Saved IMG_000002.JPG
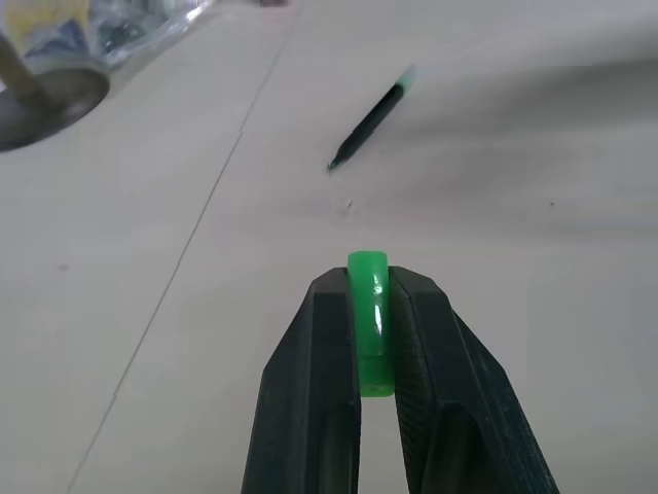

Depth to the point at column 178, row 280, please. Around 255 mm.
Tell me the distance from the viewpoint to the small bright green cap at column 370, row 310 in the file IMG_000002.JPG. Around 88 mm.
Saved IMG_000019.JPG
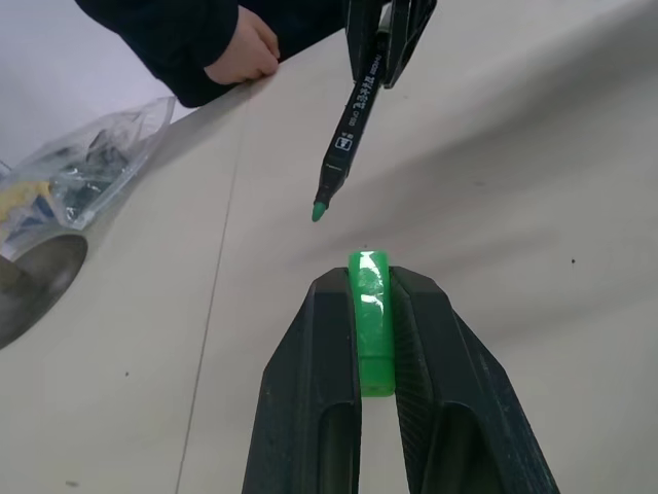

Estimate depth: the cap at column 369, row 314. Around 88 mm.
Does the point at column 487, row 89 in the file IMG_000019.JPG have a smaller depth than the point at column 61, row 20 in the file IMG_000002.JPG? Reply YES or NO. YES.
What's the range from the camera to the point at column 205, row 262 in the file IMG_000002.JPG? Around 259 mm.
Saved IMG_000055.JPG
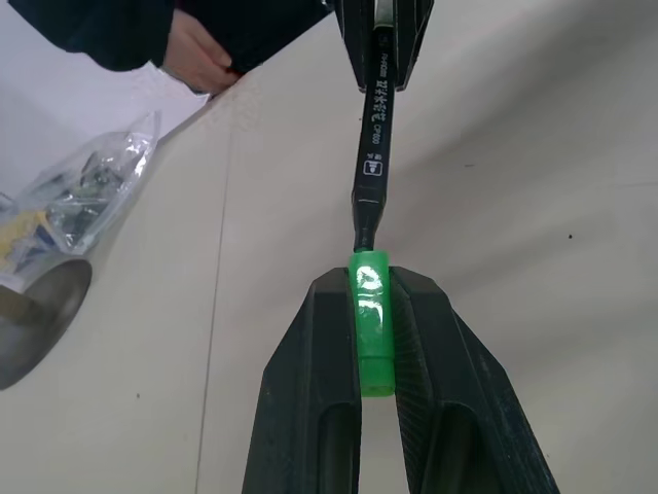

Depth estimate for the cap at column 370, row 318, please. Around 88 mm.
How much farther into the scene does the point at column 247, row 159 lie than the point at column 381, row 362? Around 340 mm.
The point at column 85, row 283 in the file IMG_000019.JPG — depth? Around 438 mm.
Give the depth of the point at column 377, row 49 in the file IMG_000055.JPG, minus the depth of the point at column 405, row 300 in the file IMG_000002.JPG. 58 mm.
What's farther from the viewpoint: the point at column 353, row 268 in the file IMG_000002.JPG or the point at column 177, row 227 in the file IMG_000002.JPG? The point at column 177, row 227 in the file IMG_000002.JPG.
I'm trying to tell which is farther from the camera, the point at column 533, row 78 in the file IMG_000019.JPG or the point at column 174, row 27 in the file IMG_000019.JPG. The point at column 174, row 27 in the file IMG_000019.JPG.
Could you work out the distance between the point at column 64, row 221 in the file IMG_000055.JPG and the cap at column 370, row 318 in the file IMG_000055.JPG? Around 510 mm.
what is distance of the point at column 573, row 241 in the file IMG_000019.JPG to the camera Around 196 mm.
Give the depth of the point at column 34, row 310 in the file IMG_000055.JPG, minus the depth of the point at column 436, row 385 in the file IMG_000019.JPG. 408 mm.
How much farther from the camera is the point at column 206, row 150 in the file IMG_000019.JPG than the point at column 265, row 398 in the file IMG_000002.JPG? 455 mm.
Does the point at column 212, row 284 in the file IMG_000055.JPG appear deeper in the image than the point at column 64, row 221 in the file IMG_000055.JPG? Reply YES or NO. NO.
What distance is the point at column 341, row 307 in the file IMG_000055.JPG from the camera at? Around 76 mm.
